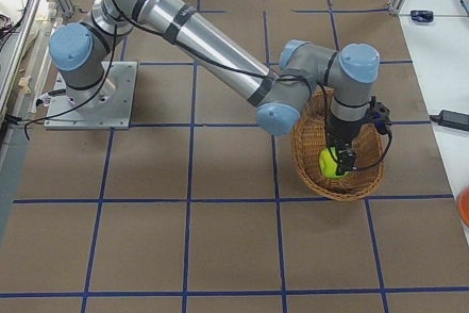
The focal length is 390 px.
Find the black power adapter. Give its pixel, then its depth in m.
(461, 120), 1.250 m
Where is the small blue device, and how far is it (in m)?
(417, 15), 1.498 m
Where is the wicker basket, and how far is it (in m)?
(311, 134), 1.144 m
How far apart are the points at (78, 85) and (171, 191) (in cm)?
39.7
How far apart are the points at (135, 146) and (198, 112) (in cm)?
21.5
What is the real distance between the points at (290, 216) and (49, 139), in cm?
73.2
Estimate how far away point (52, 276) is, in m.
0.967
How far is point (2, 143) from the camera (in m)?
2.071
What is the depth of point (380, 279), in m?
0.958
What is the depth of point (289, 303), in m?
0.933
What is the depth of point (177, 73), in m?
1.279
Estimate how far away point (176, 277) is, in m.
0.966
